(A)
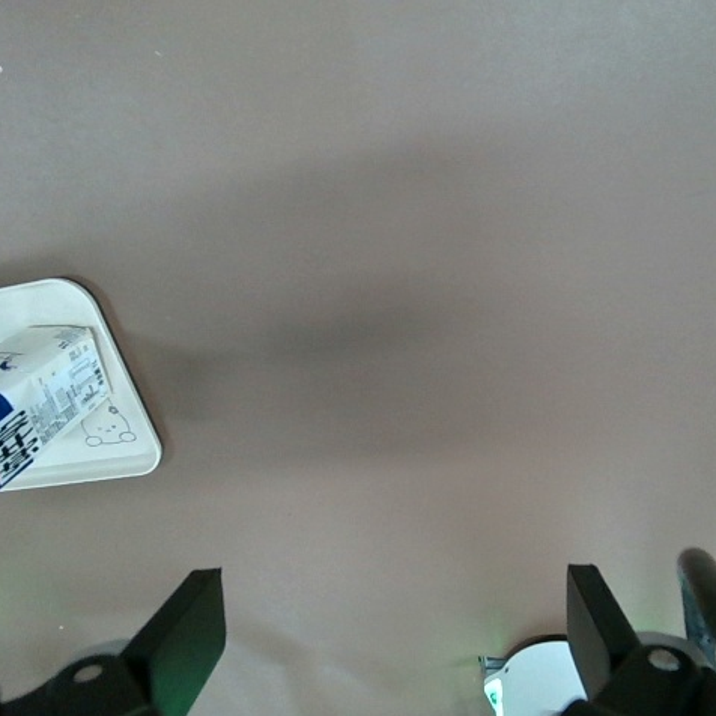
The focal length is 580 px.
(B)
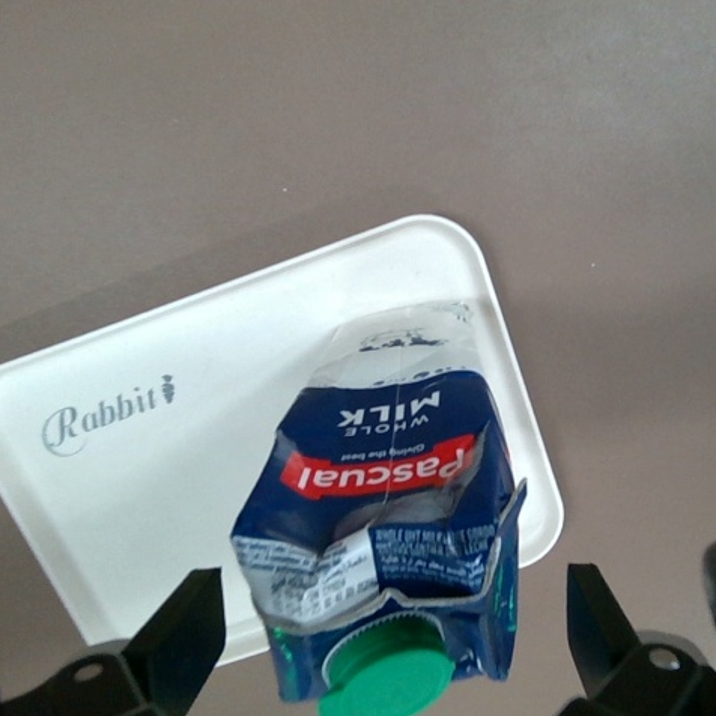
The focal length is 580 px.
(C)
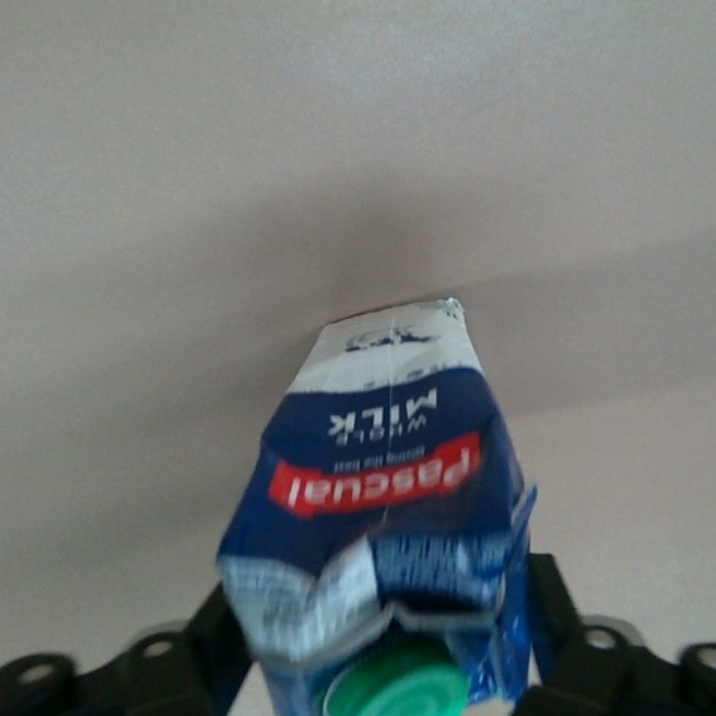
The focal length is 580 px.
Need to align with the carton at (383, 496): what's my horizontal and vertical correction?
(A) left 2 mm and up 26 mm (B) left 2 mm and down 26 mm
A
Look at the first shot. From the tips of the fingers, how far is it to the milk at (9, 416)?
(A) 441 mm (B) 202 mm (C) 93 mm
A
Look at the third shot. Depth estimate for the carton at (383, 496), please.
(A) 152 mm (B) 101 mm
A
